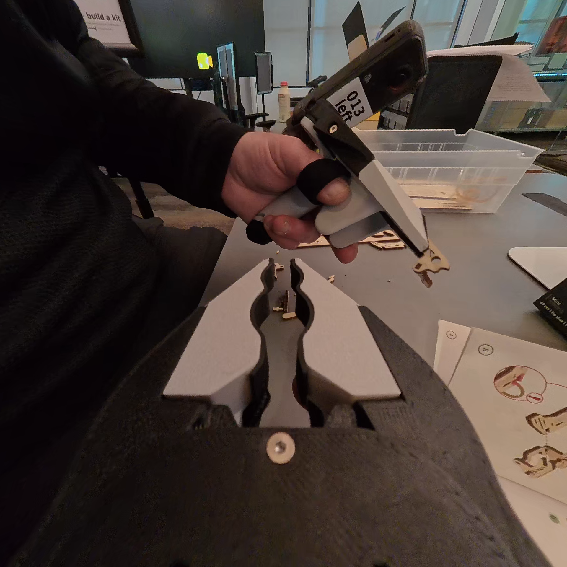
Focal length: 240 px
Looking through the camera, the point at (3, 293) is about 128 millimetres away.
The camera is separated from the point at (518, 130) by 3815 millimetres.
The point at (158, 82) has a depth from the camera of 3614 millimetres.
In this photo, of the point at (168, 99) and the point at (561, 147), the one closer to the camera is the point at (168, 99).
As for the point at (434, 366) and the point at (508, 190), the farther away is the point at (508, 190).
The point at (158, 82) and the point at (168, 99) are 4803 millimetres apart.
